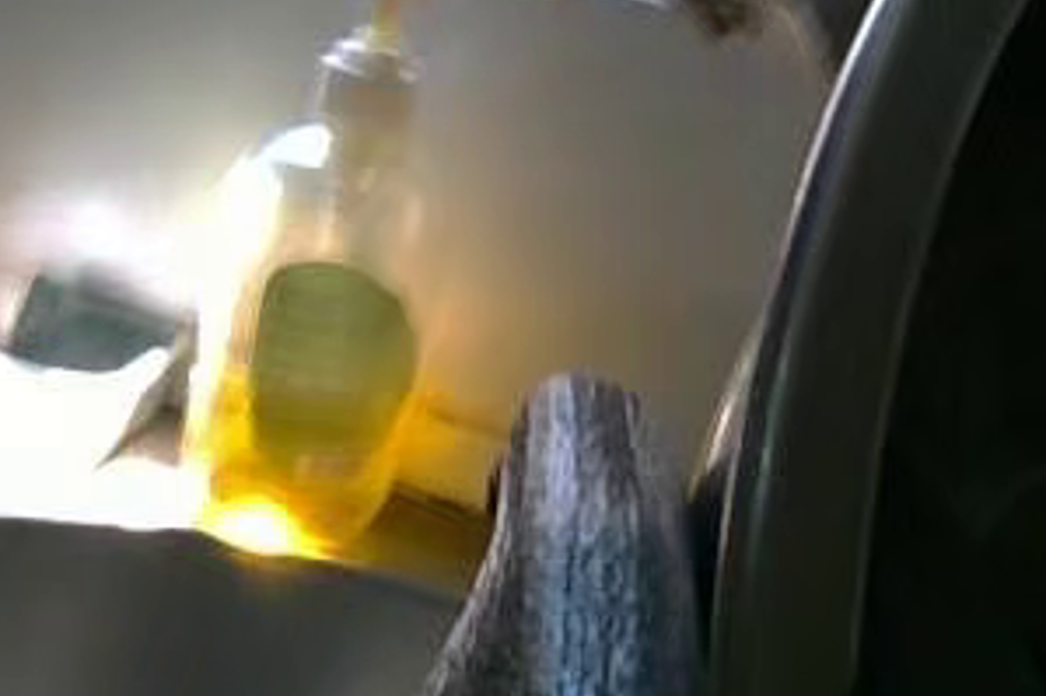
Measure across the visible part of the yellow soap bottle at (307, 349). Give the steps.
True span ≈ 16.3 cm
Edge pixels: (282, 549), (348, 35)
Span in the image = √((348 − 282)² + (549 − 35)²) = 518 px
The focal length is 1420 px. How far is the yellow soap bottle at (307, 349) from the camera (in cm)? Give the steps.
Distance = focal length × true span / span in the image = 1420 × 16.3 / 518 = 44.7 cm
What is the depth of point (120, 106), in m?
0.509
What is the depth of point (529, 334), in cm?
48.8
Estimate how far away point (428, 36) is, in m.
0.479
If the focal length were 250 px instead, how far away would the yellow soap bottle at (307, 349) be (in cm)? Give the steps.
Distance = focal length × true span / span in the image = 250 × 16.3 / 518 = 7.9 cm
